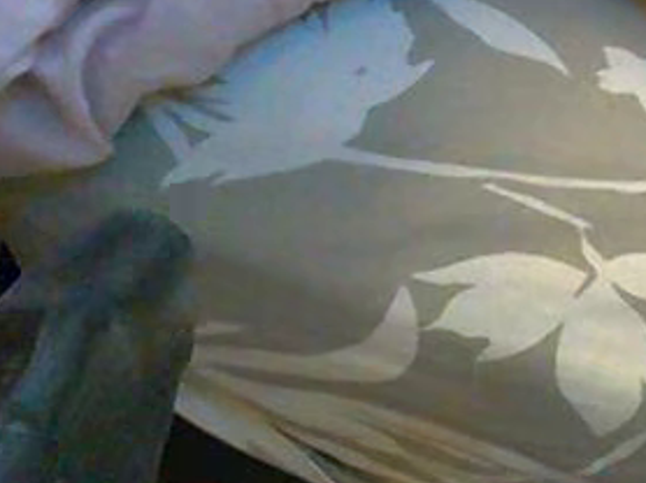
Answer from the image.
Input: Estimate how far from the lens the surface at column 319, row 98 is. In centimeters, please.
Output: Close to 27.3 cm.
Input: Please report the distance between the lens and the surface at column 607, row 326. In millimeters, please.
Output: The surface at column 607, row 326 sits about 265 mm away.
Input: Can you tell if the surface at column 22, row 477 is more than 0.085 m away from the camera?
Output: No.
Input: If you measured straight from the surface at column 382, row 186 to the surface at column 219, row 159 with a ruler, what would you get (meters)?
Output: Looks like 0.048 m.
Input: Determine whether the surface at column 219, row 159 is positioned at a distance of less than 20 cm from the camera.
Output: No.
